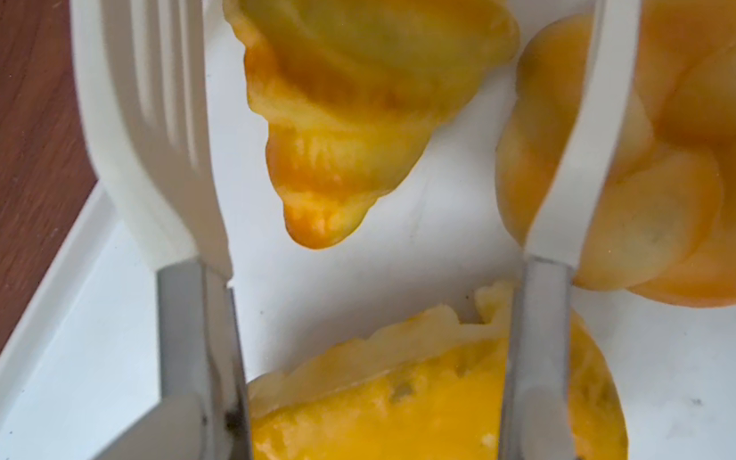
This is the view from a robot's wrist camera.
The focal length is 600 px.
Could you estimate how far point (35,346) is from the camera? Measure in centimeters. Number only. 20.8
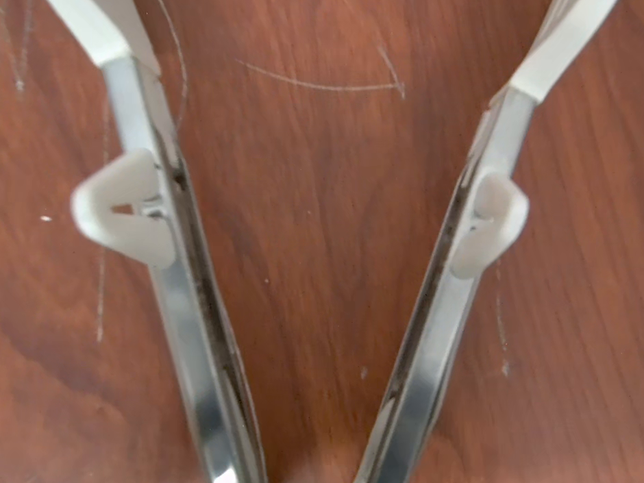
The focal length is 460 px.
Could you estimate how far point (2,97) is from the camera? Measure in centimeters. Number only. 11.5
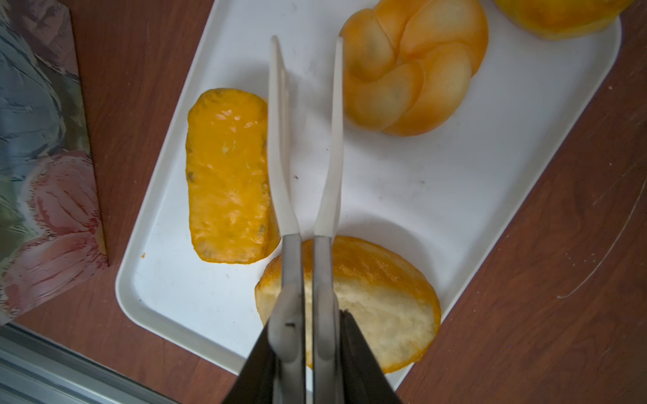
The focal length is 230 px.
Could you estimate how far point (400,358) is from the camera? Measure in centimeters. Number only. 15.1
